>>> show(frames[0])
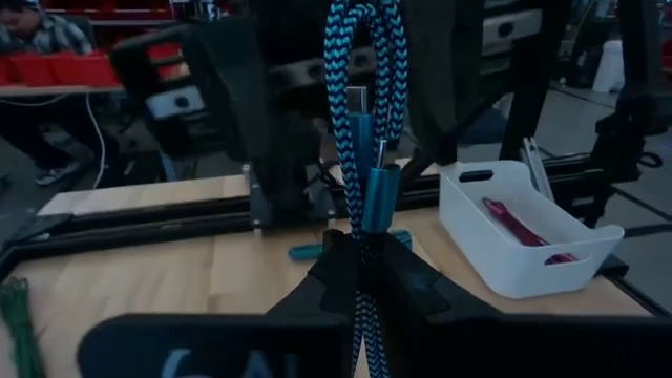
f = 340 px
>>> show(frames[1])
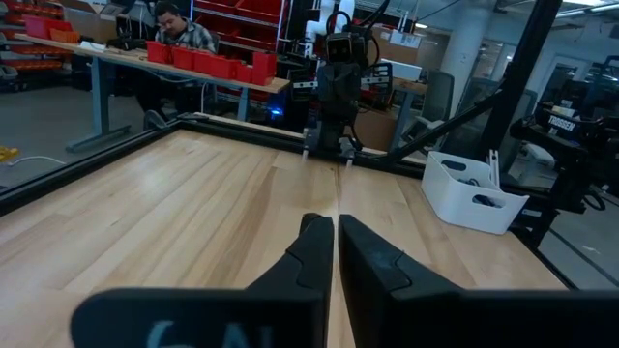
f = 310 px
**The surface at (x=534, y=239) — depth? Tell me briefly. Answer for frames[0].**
The depth is 18.2 inches.

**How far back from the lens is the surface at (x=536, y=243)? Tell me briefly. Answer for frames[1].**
Maybe 30.8 inches.

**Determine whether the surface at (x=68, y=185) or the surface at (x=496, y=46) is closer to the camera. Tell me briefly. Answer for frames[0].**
The surface at (x=496, y=46) sits closer.

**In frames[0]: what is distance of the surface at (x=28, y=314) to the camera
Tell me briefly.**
Looks like 14.4 inches.

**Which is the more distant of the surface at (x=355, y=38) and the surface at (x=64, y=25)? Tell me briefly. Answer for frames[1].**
The surface at (x=64, y=25).

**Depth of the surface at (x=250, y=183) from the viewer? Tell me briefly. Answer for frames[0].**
About 23.1 inches from the camera.

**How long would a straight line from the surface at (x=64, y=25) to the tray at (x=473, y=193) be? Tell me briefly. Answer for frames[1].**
I'd say 117.1 inches.

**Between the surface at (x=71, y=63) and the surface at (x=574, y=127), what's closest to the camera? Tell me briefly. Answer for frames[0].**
Looks like the surface at (x=71, y=63).

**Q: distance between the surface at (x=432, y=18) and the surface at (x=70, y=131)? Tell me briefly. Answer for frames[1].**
Approximately 179.7 inches.

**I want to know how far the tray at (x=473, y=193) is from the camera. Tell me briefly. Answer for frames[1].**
Somewhere near 21.3 inches.

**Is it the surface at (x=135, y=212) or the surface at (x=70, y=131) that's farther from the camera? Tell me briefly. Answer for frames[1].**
I'd go with the surface at (x=70, y=131).

